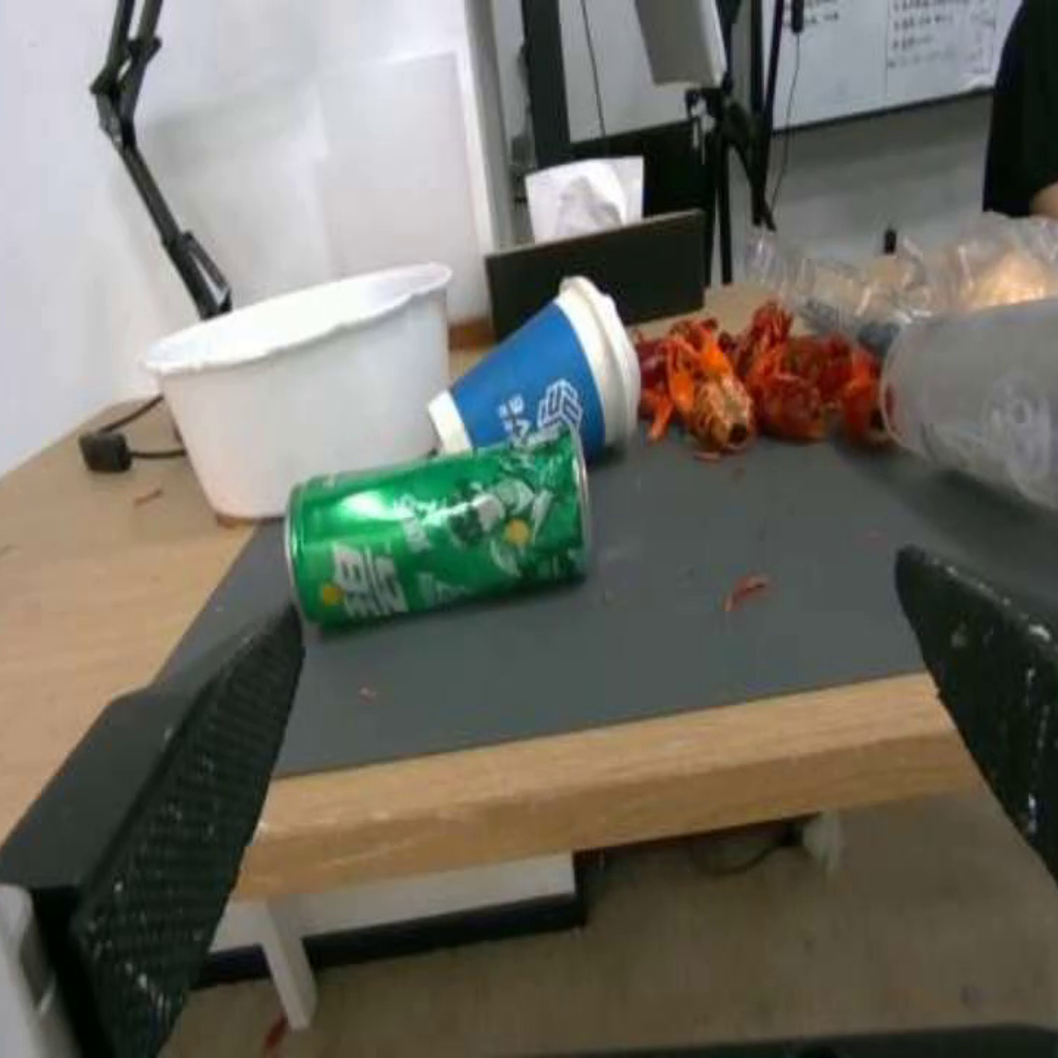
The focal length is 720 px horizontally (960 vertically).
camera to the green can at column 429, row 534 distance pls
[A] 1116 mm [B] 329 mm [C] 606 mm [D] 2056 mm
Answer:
B
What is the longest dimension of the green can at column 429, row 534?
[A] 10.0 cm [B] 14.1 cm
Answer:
B
